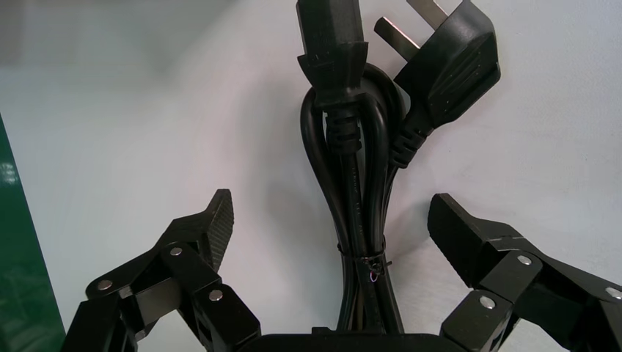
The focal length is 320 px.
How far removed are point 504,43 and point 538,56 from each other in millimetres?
14

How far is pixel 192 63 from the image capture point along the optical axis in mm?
196

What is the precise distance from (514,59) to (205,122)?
0.170 m

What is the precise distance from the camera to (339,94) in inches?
4.64

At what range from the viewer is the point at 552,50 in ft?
0.419

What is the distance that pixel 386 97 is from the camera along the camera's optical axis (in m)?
0.141

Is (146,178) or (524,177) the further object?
(146,178)

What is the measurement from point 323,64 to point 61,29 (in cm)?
22.1

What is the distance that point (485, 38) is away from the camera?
11.0 centimetres

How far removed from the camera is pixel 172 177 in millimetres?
229

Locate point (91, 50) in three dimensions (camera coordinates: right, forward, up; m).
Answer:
(-0.153, 0.220, 0.090)

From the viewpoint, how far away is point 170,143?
220 mm

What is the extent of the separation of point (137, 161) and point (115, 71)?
0.209ft

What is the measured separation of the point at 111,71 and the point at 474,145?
23.3 cm

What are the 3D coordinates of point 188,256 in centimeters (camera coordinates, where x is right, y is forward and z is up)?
(-4.0, 10.2, -2.5)

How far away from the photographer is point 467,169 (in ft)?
0.494

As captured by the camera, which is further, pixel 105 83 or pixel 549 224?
pixel 105 83

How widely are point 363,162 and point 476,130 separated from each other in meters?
0.055

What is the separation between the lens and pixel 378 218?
14.0 centimetres

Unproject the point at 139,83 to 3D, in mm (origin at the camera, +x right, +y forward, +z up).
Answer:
(-116, 214, 65)
